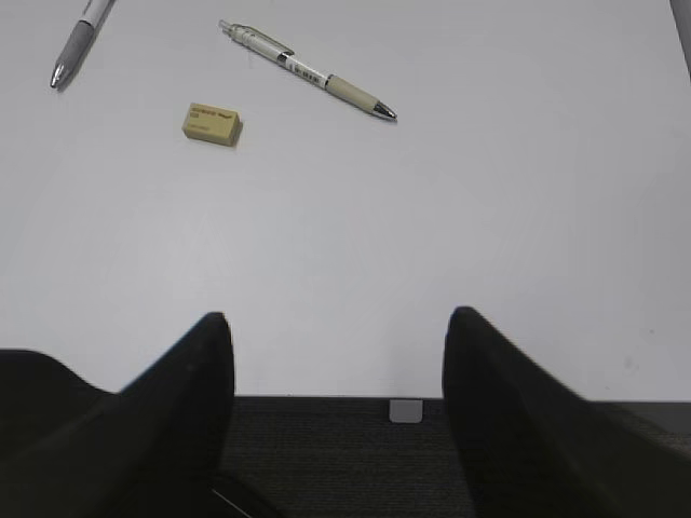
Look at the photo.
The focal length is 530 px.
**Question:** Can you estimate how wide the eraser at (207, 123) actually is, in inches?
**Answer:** 0.9 inches

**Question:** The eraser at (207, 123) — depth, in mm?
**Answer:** 350 millimetres

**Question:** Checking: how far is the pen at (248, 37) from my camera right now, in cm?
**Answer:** 37.8 centimetres

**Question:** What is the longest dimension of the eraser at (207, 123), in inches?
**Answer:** 1.3 inches

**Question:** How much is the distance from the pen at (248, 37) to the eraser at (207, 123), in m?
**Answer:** 0.077 metres

